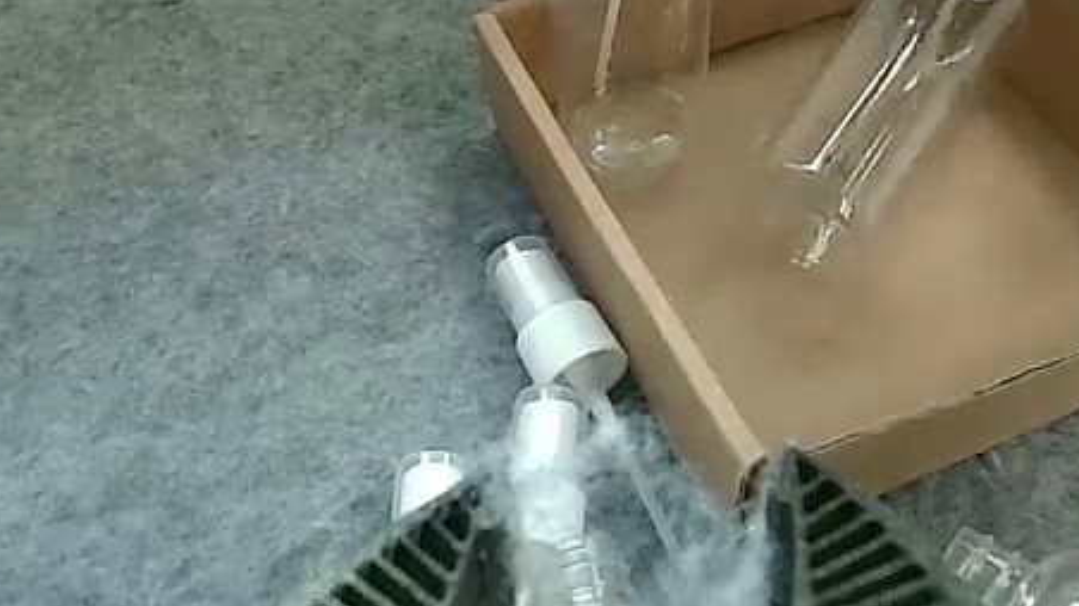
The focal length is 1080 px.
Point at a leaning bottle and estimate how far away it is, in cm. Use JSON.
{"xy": [896, 89], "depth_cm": 29.9}
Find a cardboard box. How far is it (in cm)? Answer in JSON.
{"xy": [1051, 382], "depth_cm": 22.6}
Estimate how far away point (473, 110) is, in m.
0.320
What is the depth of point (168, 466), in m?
0.255
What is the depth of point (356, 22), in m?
0.344
